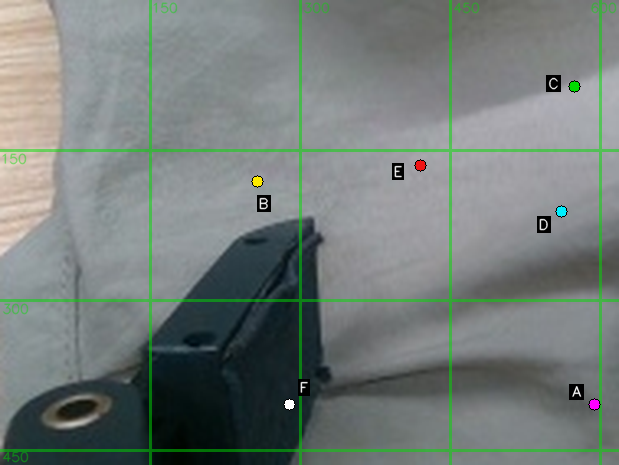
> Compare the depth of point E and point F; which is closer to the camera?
point F
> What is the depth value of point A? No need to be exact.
87 millimeters
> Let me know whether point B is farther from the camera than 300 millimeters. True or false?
false
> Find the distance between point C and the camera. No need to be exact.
115 millimeters
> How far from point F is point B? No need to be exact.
41 millimeters
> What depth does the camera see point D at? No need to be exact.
97 millimeters
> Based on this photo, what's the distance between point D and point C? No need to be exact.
30 millimeters
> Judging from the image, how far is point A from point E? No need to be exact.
44 millimeters
